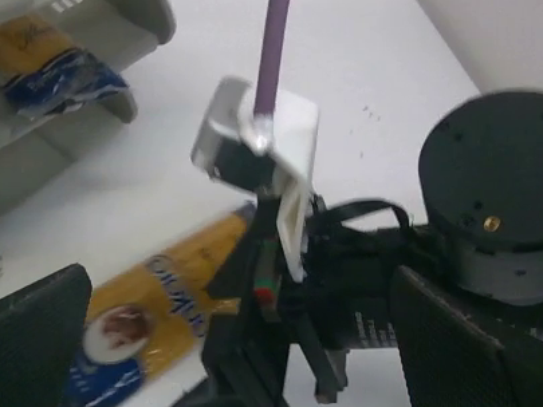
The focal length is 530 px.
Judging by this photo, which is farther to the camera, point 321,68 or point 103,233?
point 321,68

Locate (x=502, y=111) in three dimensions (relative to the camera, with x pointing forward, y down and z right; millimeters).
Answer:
(173, -30, 75)

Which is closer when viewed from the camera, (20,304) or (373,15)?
(20,304)

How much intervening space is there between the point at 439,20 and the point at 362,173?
486 mm

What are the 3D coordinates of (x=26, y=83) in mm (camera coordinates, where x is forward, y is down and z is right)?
(314, -73, -148)

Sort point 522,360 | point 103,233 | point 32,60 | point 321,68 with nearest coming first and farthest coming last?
1. point 522,360
2. point 32,60
3. point 103,233
4. point 321,68

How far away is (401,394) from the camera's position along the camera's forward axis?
497mm

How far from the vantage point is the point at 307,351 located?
0.773 ft

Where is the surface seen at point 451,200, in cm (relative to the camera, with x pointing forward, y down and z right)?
(16.5, -0.1, 5.6)

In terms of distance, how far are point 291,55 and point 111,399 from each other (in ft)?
1.606

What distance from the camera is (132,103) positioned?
0.489 metres

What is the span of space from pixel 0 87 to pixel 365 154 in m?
0.445

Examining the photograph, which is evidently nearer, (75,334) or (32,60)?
(75,334)

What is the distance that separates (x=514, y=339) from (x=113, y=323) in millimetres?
340

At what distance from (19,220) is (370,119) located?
46.3 cm

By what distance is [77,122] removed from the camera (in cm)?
46.4

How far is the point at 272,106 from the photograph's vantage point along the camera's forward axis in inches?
7.83

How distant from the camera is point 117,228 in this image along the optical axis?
0.445 m

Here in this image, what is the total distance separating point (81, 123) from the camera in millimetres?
465

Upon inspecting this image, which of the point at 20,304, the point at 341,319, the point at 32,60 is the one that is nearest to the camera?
the point at 20,304

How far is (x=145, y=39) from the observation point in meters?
0.404

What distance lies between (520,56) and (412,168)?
342mm

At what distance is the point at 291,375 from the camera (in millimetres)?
454
